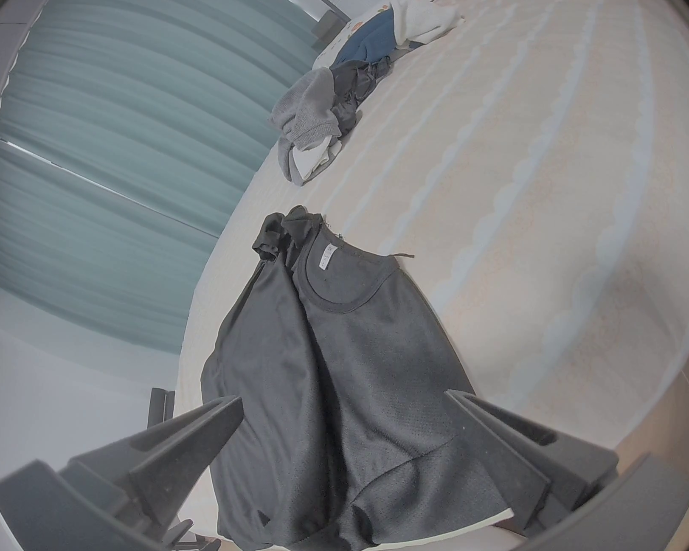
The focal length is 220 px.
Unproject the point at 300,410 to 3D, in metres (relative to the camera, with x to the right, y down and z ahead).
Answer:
(-0.044, 0.136, 0.196)

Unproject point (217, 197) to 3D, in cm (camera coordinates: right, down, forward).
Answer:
(-91.5, -57.9, 141.5)

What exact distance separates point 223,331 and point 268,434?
29.4 cm

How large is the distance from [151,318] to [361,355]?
249.4 cm

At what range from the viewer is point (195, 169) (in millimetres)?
1243

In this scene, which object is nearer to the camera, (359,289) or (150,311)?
(359,289)

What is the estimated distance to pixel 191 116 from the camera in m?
1.036

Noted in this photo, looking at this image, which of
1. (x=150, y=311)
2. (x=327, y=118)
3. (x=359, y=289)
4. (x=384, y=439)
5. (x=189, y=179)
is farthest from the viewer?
(x=150, y=311)

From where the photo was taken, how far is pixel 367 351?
0.556 ft

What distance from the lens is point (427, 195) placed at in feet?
0.617

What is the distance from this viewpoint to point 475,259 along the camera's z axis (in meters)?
0.137

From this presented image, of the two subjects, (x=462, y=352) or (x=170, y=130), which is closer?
(x=462, y=352)

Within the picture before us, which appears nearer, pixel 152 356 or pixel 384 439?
pixel 384 439

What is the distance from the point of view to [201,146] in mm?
1177

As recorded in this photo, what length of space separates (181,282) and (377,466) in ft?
6.961

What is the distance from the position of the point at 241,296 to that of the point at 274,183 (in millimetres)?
401

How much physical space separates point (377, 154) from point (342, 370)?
0.265m

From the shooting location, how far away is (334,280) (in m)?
0.240

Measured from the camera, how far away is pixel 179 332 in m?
1.942

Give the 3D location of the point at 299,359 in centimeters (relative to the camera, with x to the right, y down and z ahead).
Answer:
(-4.8, 9.0, 22.3)

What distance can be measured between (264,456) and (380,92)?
620 mm

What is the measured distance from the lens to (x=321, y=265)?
26.6cm

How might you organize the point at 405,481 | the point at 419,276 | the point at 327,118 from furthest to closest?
the point at 327,118, the point at 419,276, the point at 405,481
